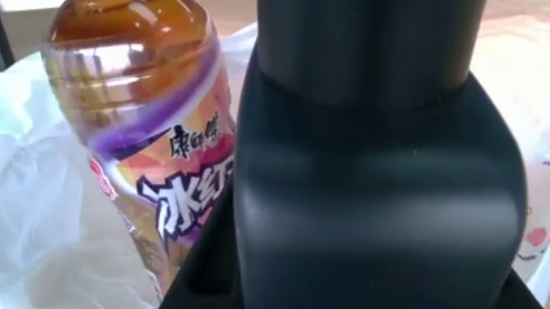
A string stretched from the point at (x=157, y=14) to the point at (x=69, y=234) would measure 17.0 cm.
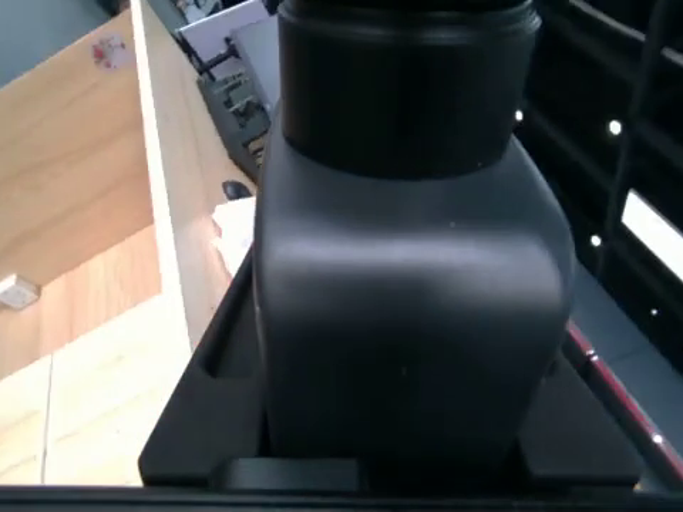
A string stretched from the point at (x=49, y=118) to the point at (x=224, y=246) would measure 83.6 cm.
